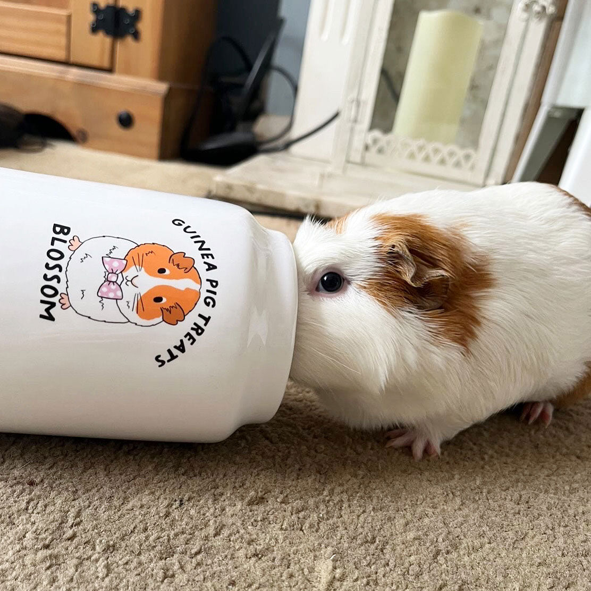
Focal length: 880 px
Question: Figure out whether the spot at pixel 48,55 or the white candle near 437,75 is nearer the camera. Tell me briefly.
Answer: The white candle near 437,75 sits closer.

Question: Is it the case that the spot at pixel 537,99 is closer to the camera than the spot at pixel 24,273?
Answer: no

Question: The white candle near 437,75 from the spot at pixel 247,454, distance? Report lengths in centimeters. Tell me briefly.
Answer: Straight line: 55.2 cm.

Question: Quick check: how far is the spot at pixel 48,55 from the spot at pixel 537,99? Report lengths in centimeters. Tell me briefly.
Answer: roughly 62.9 cm

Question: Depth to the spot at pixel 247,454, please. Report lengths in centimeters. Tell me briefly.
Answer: Somewhere near 55.6 cm.

